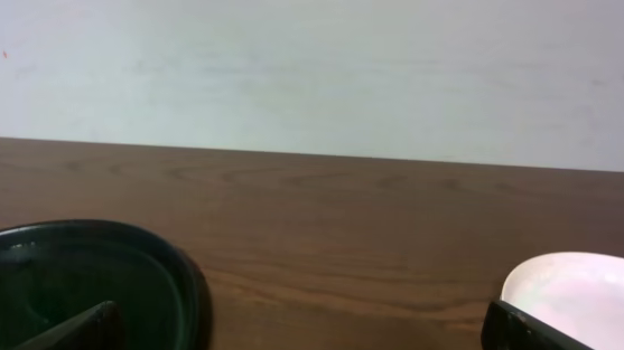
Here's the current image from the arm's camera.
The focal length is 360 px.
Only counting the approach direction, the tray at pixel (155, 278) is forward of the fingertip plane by 22.4 centimetres.
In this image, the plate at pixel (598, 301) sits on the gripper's right.
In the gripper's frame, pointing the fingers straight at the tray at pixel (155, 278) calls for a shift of 14.3 centimetres to the left and 15.1 centimetres down.
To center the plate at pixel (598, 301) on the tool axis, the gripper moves 25.0 centimetres to the right and 13.0 centimetres down.
